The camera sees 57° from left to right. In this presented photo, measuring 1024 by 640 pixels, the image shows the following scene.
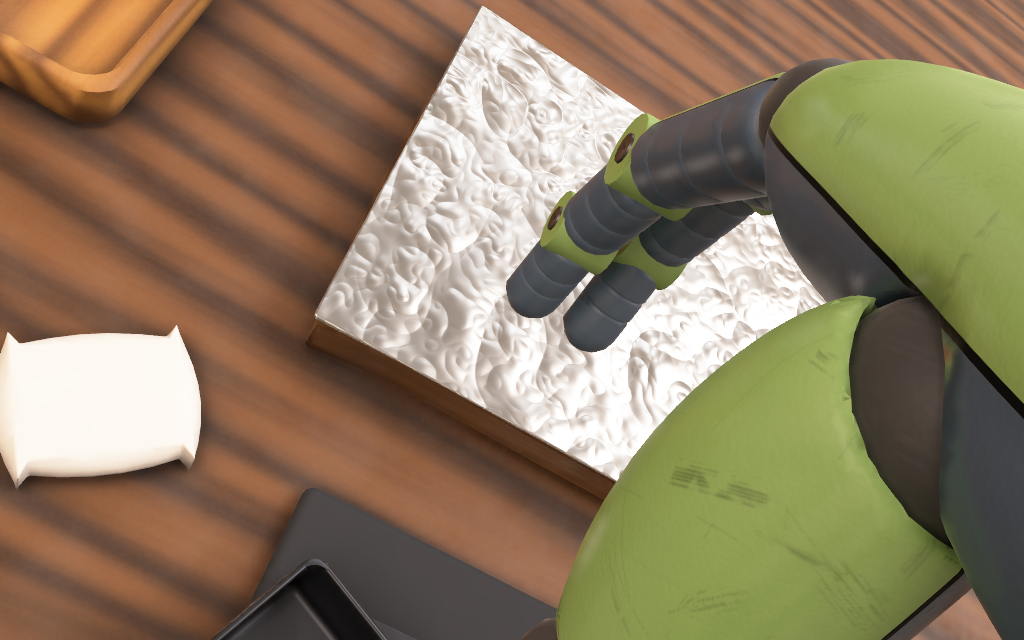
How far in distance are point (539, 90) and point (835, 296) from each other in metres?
0.552

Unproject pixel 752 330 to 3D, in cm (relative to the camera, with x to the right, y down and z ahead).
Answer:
(16.0, 0.7, 62.4)

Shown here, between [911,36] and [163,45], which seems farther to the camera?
[911,36]

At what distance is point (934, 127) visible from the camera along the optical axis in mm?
90

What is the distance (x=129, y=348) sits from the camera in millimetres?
446

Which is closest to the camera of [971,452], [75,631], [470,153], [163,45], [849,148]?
[971,452]

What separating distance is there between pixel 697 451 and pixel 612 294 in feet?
0.449

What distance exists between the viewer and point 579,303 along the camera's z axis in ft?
0.743

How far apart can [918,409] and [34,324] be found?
45.6 centimetres

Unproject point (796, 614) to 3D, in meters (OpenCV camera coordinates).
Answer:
(0.025, 0.025, 0.081)

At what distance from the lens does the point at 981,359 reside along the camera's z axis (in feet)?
0.226

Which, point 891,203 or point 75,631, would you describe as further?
point 75,631

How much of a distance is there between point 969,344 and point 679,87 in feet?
2.353

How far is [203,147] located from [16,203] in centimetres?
10.4

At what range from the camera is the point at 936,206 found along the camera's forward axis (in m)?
0.082

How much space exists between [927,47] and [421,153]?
66.7 centimetres

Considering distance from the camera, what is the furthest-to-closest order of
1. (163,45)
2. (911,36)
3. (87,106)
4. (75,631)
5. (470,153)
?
(911,36) > (470,153) > (163,45) > (87,106) > (75,631)

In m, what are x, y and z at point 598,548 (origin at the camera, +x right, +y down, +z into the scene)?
(0.009, 0.023, 0.095)

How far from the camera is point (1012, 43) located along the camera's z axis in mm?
1072

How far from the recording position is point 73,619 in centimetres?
40.4

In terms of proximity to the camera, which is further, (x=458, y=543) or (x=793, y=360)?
(x=458, y=543)

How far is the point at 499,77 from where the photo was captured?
61.6 cm

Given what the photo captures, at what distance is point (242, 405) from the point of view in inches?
18.83
